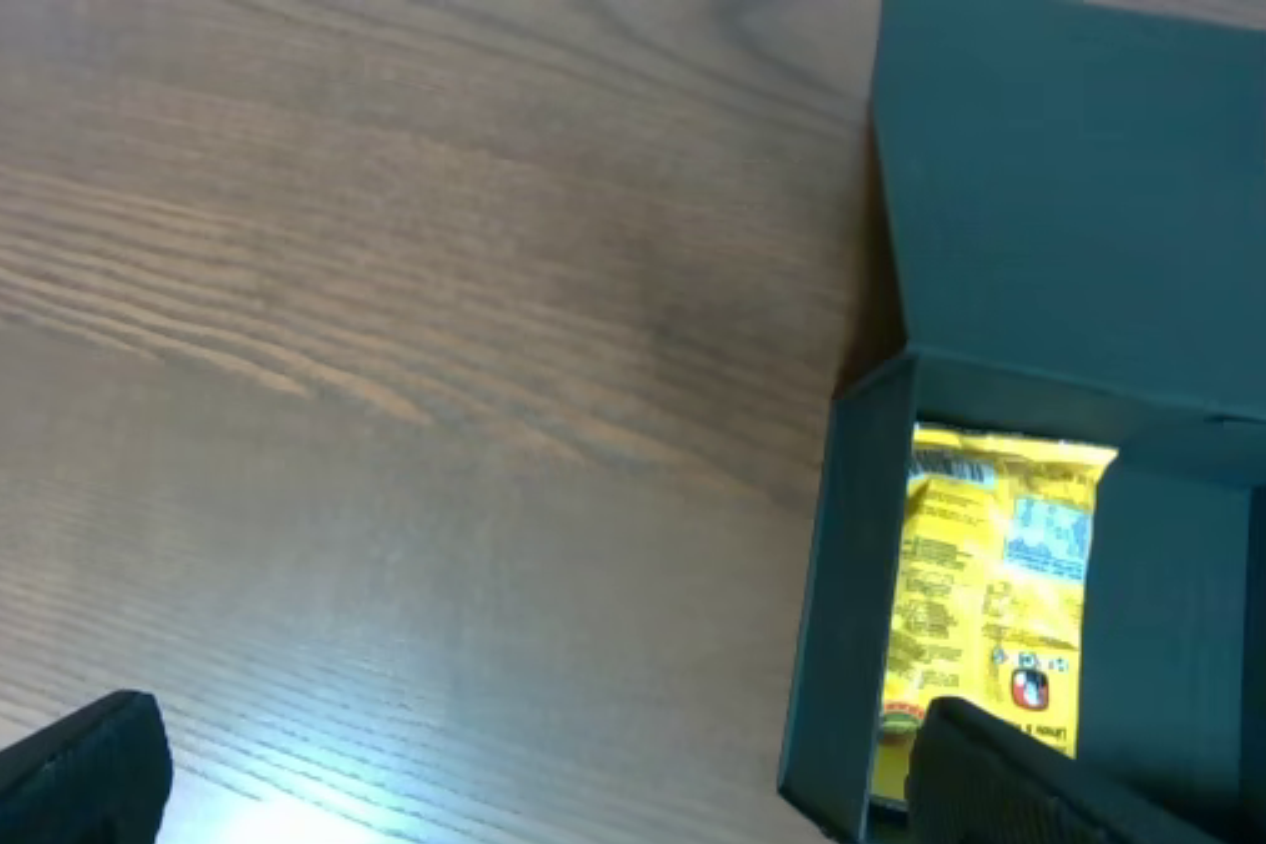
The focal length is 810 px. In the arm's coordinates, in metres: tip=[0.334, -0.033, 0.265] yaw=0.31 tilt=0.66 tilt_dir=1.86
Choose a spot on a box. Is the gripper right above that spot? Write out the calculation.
Box: at (1109, 270)
Going straight down, the gripper lands at: (516, 650)
Offset right in the picture ≈ 0.250 m
Offset up in the picture ≈ 0.162 m
Picture right, in the arm's axes = (cos(yaw), sin(yaw)) = (cos(0.31), sin(0.31)) = (0.952, 0.305)
Picture up, in the arm's axes = (-sin(yaw), cos(yaw)) = (-0.305, 0.952)
Move = offset right × picture right + offset up × picture up = 0.250 × (0.952, 0.305) + 0.162 × (-0.305, 0.952) = (0.189, 0.230) m
Goal = tip + move = (0.334, -0.033) + (0.189, 0.230) = (0.523, 0.197) m
Distance to move = √(0.189² + 0.230²) = 0.298 m
Lined up (within 0.02 m)? 0.298 ≥ 0.02, so no
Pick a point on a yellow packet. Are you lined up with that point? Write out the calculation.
Yellow packet: at (987, 613)
Going straight down, the gripper lands at: (516, 650)
Offset right in the picture ≈ 0.193 m
Offset up in the picture ≈ 0.018 m
Picture right, in the arm's axes = (cos(yaw), sin(yaw)) = (cos(0.31), sin(0.31)) = (0.952, 0.305)
Picture up, in the arm's axes = (-sin(yaw), cos(yaw)) = (-0.305, 0.952)
Move = offset right × picture right + offset up × picture up = 0.193 × (0.952, 0.305) + 0.018 × (-0.305, 0.952) = (0.178, 0.076) m
Goal = tip + move = (0.334, -0.033) + (0.178, 0.076) = (0.512, 0.043) m
Distance to move = √(0.178² + 0.076²) = 0.194 m
Lined up (within 0.02 m)? 0.194 ≥ 0.02, so no
